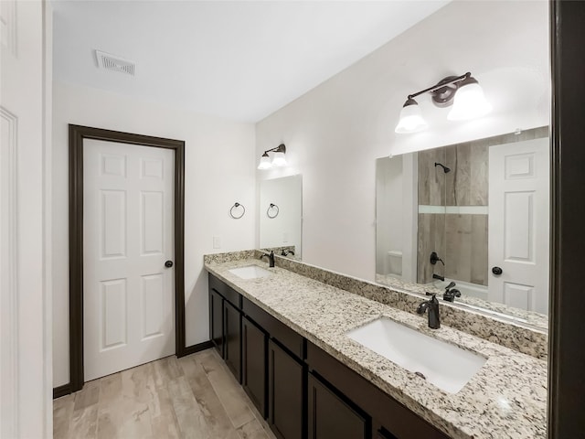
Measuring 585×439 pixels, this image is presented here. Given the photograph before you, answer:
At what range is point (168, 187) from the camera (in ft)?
8.04

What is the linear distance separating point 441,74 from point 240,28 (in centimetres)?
112

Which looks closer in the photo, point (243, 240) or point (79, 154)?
point (79, 154)

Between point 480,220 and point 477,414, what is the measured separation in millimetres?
813

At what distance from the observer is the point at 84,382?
208 centimetres

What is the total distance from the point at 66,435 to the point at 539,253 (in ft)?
9.29

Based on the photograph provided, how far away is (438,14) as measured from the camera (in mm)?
1268

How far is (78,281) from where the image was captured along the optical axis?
201 cm

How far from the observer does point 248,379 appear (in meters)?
1.83

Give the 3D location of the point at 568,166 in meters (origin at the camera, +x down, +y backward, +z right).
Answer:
(-0.08, -0.36, 0.40)

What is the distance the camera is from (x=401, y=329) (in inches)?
50.0

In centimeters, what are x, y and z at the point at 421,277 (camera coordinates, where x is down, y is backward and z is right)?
(33, -140, 72)

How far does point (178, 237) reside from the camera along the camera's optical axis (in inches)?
96.0

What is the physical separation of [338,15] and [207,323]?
278 centimetres

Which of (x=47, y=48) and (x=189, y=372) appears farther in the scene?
(x=189, y=372)

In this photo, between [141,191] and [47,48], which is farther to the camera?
[141,191]

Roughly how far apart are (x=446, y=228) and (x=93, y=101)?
109 inches

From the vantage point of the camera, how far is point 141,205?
233 cm

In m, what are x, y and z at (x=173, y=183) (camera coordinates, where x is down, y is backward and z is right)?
(-0.36, -2.46, -1.18)

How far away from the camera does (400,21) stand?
1351mm

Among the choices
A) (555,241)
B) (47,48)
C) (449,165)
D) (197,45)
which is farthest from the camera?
(197,45)

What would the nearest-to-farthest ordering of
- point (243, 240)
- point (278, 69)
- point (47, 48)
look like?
point (47, 48) < point (278, 69) < point (243, 240)

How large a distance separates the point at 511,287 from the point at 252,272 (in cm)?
203
